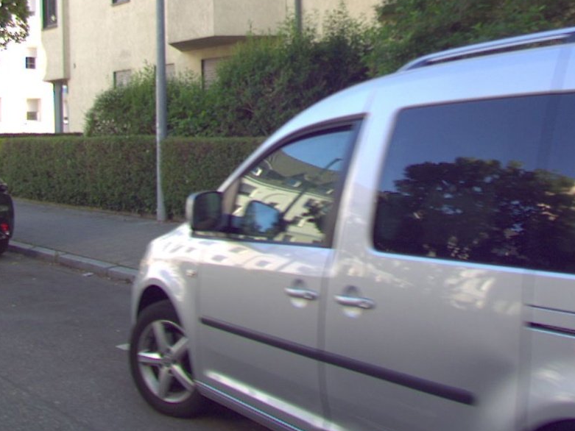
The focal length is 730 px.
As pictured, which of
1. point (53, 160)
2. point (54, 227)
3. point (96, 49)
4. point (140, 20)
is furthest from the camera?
point (96, 49)

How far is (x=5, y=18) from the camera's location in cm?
2396

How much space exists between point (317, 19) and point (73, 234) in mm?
5726

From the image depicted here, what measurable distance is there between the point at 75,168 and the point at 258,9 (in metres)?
4.55

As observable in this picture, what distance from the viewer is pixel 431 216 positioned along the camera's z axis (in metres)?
4.40

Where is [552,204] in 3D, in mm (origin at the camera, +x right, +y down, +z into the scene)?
(836, -37, 2294)

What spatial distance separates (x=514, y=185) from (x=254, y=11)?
39.5ft

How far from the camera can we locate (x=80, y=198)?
46.2 feet

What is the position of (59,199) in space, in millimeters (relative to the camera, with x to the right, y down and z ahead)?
(-4492, -330, 14713)

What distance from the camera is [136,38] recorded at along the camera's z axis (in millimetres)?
17983

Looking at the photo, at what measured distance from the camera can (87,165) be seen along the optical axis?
44.4 ft

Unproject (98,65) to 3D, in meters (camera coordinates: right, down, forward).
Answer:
(-5.05, -3.91, 19.53)

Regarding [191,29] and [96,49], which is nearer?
[191,29]

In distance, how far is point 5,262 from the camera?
9.91 meters

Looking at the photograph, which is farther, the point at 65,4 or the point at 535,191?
the point at 65,4

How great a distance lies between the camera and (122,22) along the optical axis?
1841 centimetres

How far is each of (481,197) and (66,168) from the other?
501 inches

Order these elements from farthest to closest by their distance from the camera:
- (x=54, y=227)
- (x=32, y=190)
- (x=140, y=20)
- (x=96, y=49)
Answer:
1. (x=96, y=49)
2. (x=140, y=20)
3. (x=32, y=190)
4. (x=54, y=227)

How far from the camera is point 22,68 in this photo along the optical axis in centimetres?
4334

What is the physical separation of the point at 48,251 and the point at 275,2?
6.61 metres

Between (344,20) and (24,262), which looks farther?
(344,20)

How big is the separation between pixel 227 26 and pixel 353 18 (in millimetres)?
2728

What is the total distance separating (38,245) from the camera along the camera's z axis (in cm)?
1068
